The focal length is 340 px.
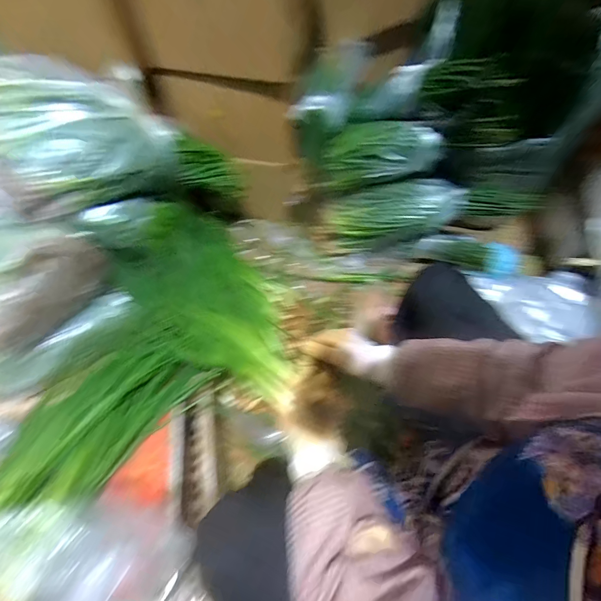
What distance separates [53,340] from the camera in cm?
79.8

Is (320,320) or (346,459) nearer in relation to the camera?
(346,459)

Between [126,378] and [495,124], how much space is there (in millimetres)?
880

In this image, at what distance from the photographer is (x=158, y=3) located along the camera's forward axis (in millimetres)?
860

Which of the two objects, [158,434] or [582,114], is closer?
[158,434]

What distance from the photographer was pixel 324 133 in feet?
2.78

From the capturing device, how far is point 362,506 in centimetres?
34.6

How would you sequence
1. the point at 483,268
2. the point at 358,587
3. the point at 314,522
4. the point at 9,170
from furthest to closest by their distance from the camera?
the point at 483,268
the point at 9,170
the point at 314,522
the point at 358,587

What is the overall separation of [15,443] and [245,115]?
0.86 metres

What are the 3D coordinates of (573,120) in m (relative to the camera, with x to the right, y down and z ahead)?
(0.612, -0.405, 0.752)

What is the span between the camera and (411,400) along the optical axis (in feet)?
1.40

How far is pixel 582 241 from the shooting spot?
0.80 m

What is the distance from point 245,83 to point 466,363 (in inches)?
31.21

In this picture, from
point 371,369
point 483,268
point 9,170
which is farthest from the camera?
point 483,268

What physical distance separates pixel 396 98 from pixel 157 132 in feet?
1.87

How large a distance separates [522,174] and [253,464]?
98.5 cm

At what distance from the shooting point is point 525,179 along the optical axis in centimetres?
88.1

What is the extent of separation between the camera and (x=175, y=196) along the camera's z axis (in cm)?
93.3

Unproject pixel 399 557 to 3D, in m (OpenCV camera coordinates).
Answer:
(0.091, 0.236, 0.307)

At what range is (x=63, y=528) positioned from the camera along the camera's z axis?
0.34m

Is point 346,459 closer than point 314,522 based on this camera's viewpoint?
No

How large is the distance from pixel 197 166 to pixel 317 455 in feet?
2.57

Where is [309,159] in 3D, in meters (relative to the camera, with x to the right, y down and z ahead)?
(0.023, -0.383, 0.910)
